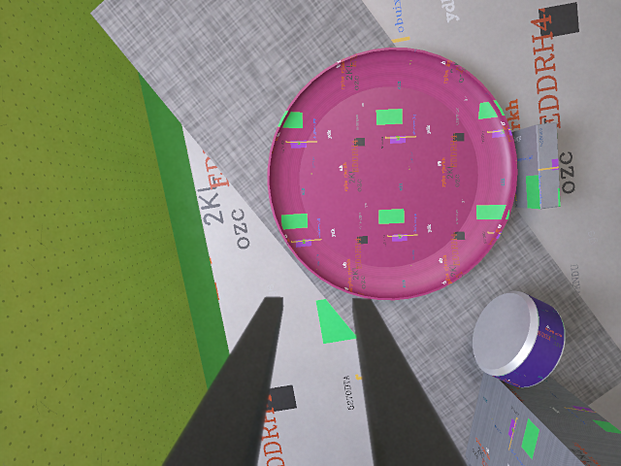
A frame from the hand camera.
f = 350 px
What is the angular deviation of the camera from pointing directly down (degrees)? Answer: 7 deg
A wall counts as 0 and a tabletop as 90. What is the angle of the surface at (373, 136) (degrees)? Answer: 90 deg
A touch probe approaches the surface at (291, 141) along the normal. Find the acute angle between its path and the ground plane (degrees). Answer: 69 deg
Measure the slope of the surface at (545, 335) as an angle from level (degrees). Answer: 25 deg
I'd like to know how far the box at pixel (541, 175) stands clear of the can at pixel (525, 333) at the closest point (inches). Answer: 3.2 inches
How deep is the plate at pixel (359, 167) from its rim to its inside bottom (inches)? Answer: 0.6 inches
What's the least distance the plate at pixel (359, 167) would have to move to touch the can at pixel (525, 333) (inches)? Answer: 1.6 inches
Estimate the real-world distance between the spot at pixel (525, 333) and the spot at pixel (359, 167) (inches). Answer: 8.4 inches
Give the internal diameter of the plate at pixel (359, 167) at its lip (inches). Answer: 9.6 inches
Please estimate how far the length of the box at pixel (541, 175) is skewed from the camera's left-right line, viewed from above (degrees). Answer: 83 deg
